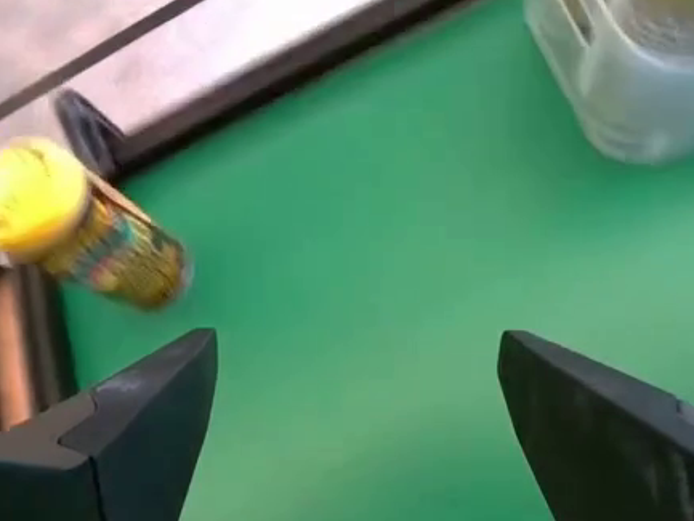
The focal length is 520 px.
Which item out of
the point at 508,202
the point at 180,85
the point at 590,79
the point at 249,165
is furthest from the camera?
the point at 180,85

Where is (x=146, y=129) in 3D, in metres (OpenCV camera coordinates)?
(-0.127, -0.083, 0.317)

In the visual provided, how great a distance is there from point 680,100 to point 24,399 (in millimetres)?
356

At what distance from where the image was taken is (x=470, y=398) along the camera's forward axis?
9.57 inches

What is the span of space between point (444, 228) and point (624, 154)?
0.297ft

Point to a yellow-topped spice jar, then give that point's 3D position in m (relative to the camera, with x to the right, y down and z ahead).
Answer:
(76, 225), at (-0.112, -0.015, 0.203)

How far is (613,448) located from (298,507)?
0.201 m

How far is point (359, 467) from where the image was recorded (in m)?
0.242

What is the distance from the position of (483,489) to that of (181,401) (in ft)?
0.601

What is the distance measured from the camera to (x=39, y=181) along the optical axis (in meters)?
0.200

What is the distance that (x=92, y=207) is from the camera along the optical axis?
211 mm

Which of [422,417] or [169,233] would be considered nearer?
[422,417]

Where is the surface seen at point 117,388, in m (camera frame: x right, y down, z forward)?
(-0.034, 0.019, 0.074)

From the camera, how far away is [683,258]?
0.803 feet

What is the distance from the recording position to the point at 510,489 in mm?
228

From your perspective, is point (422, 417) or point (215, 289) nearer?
point (422, 417)

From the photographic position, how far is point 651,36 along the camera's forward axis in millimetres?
193

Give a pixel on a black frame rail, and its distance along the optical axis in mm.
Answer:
(258,80), 309 mm

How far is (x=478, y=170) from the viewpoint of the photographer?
27.8cm
